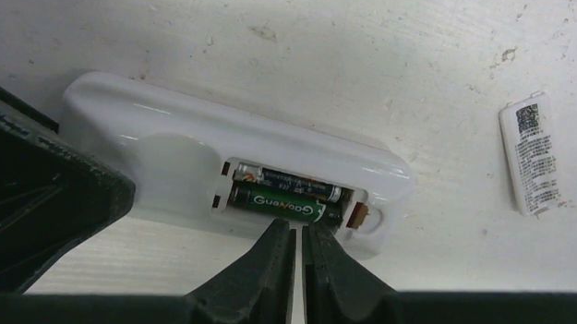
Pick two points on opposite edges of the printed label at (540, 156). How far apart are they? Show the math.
True size ≈ 1.7 cm
Edge pixels: (518, 160), (552, 154)
Apparent size = √((552 − 518)² + (160 − 154)²) = 35 px
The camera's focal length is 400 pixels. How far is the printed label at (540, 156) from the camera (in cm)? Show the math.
Distance from the camera = focal length × true size / apparent size = 400 × 1.7 / 35 = 19.4 cm
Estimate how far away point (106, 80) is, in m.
0.131
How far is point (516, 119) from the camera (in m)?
0.178
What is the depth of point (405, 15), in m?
0.153
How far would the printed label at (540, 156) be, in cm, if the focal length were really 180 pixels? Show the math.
Distance from the camera = focal length × true size / apparent size = 180 × 1.7 / 35 = 8.7 cm
